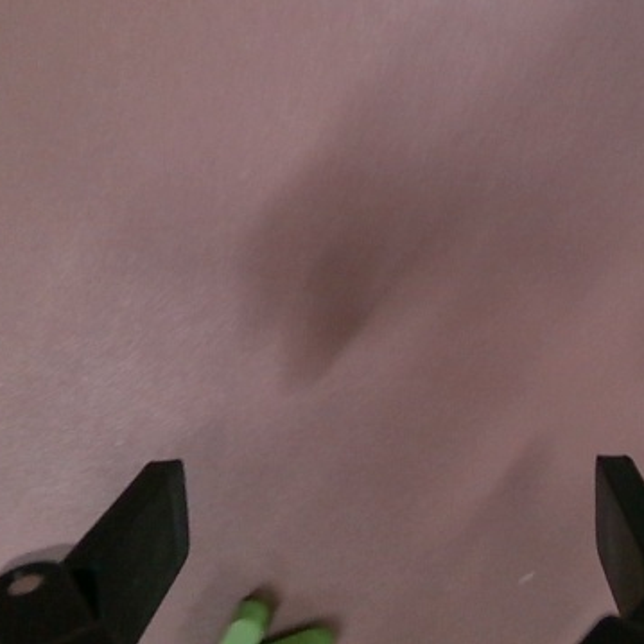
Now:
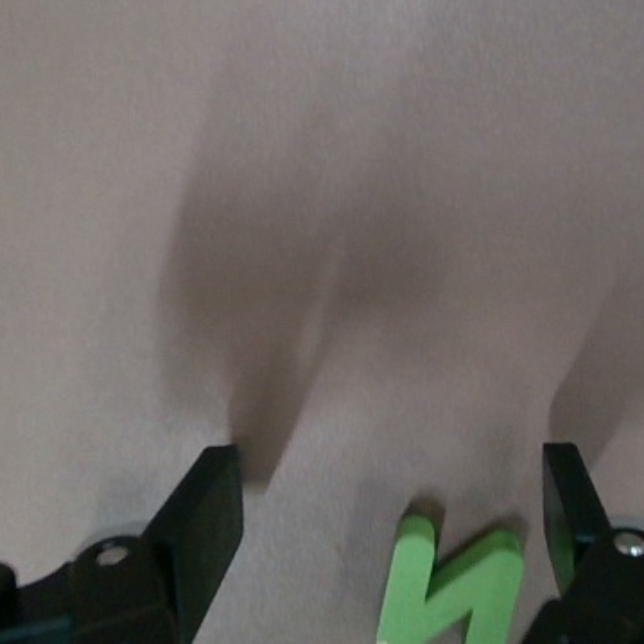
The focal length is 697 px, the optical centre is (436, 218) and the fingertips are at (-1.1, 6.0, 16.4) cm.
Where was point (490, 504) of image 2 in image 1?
[317, 606]
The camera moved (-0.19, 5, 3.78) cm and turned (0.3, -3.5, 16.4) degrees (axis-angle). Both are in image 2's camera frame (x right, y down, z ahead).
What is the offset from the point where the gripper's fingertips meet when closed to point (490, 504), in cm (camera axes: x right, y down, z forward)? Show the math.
Same point in image 1: (317, 606)
Lens distortion: small
Corrected for the turn = (317, 606) rotated by (-0.3, 3.5, -16.4) degrees = (474, 621)
Disparity in y = 621 - 504 = 117 px
Pixels from centre = 621 - 218 = 403 px
Depth = (focal length · move down - pixels from centre · move ahead) / disparity = (697 · 5 - 403 · 3.78) / 117 = (3485 - 1523.34) / 117 = 1961.66 / 117 = 16.8 cm
Right of the camera = (x - centre x) · depth / focal length = (490 - 436) · 16.8 / 697 = 1.3 cm
Down from the camera = (y - centre y) · depth / focal length = (504 - 218) · 16.8 / 697 = 6.9 cm
Offset = (right, down, depth) - fingertips = (1.3, 6.9, 16.8) - (-1.1, 6.0, 16.4) = (2.4, 0.9, 0.4) cm
Between the fingers? maybe
